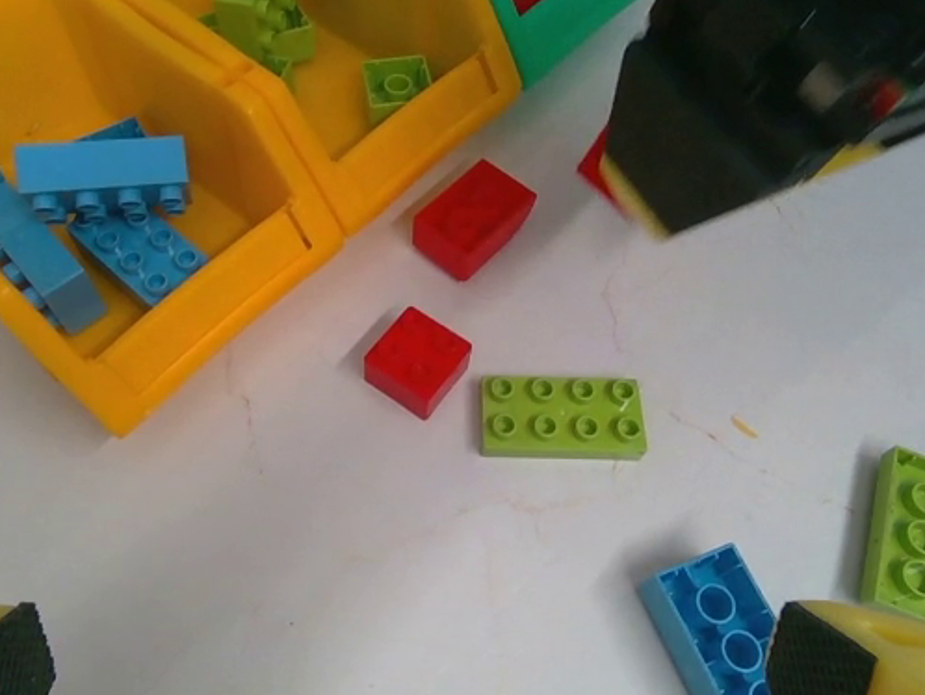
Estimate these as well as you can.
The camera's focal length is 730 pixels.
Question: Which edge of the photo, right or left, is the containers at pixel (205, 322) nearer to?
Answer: Left

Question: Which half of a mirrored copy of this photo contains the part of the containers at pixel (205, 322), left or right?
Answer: Right

